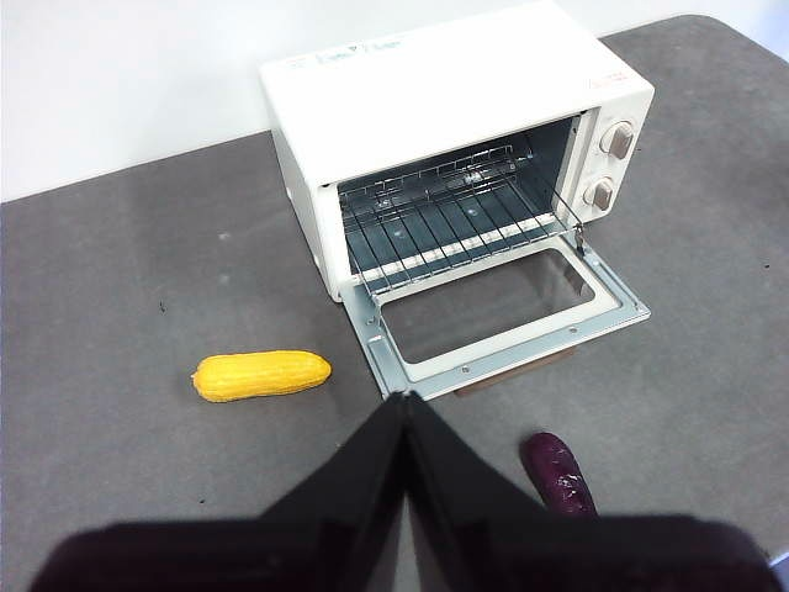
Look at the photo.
[request] For a person standing opposite the camera and facing it, which side of the yellow corn cob is the eggplant on from their point of view, right or left?
[reply] left
[request] Pushing the eggplant from its left side in the image, would it travel toward the edge or the middle of the photo?
[reply] the edge
[request] In a left-to-right mirrored copy of this picture, which half holds the yellow corn cob: left or right?
[reply] right
